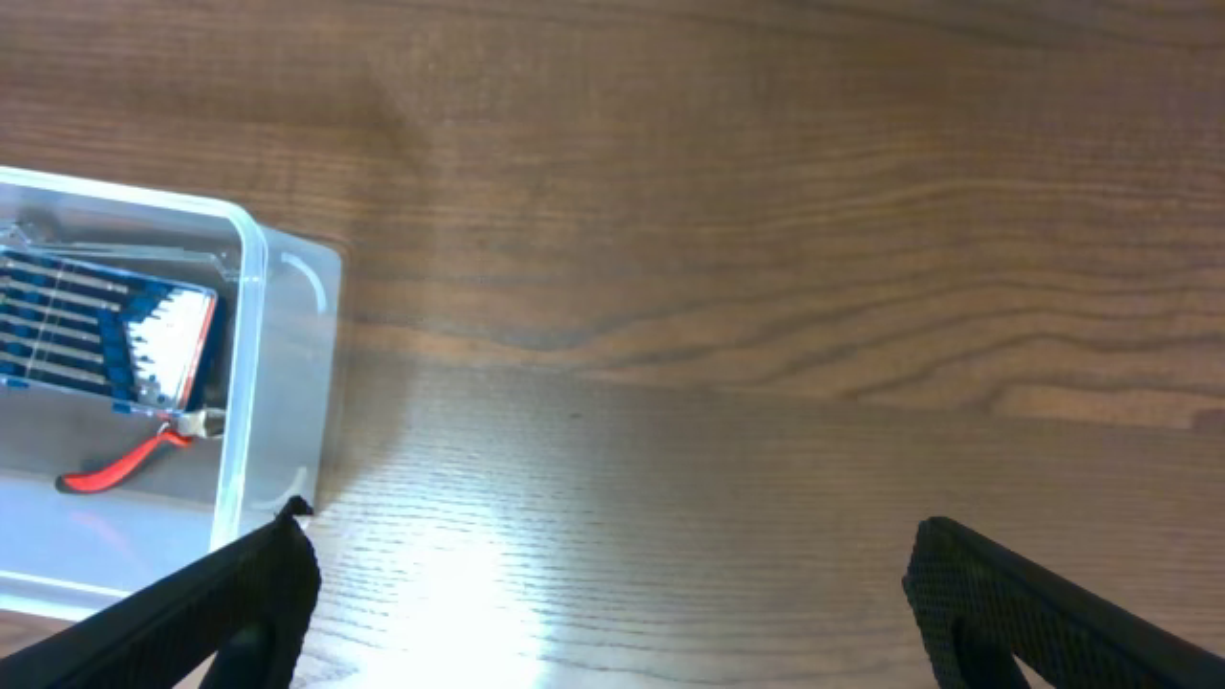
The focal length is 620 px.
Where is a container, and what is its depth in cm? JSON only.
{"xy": [90, 546], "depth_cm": 36.5}
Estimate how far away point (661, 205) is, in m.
0.334
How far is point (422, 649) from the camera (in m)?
0.355
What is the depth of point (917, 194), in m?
0.325
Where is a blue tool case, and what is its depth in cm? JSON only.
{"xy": [108, 328], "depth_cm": 34.1}
